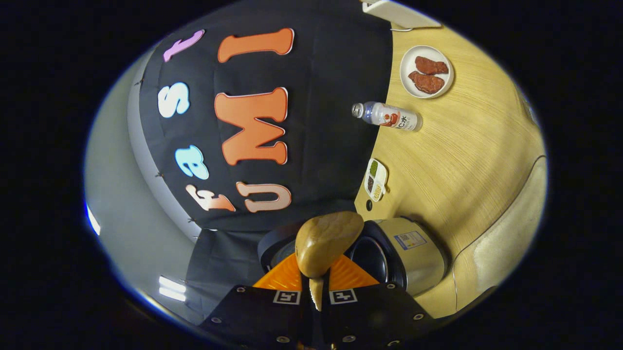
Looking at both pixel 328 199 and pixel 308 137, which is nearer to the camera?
pixel 308 137

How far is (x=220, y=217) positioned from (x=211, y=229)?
0.569 ft

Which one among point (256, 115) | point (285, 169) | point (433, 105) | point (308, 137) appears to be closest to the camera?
point (433, 105)

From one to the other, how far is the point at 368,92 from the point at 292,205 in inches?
30.48

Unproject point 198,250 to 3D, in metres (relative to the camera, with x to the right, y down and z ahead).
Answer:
(-0.879, 0.626, 0.820)

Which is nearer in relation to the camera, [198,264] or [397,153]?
[397,153]

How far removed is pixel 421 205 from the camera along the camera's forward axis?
35.3cm

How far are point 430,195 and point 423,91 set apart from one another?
0.312 metres

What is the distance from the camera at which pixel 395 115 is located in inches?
12.18

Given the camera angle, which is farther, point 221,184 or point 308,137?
point 221,184

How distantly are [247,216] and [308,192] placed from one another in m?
0.464

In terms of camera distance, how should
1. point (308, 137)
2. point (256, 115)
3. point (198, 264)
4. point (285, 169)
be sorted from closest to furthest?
point (256, 115) < point (308, 137) < point (285, 169) < point (198, 264)

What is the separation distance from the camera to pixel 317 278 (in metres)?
0.090

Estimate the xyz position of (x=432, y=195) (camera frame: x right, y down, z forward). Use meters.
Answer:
(0.302, 0.050, 0.310)

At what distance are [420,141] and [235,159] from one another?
728mm

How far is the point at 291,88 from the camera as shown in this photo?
0.470 metres

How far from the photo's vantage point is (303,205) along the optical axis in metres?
0.912

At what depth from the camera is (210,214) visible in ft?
2.964

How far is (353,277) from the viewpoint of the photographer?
0.279ft

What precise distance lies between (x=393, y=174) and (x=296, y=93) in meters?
0.481

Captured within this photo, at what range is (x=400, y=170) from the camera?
464 mm

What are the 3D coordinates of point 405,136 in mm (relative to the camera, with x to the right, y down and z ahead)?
(291, -150, 418)

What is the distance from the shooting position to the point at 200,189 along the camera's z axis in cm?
76.3
